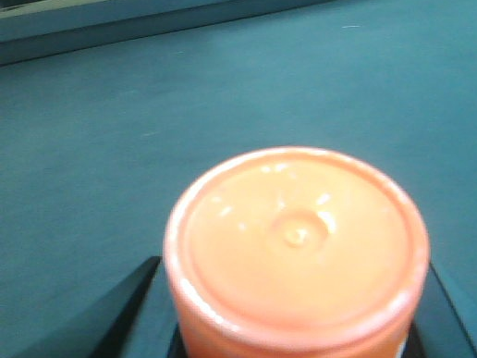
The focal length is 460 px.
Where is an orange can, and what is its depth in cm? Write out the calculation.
Position in the image: (297, 248)
Edge pixels: (167, 271), (426, 271)
Size in the image = 426 - 167 = 259 px
True size ≈ 4.6 cm
Depth = focal length × true size / size in the image = 460 × 4.6 / 259 = 8.2 cm
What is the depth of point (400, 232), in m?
0.088
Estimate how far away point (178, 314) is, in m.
0.086
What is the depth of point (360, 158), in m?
0.575
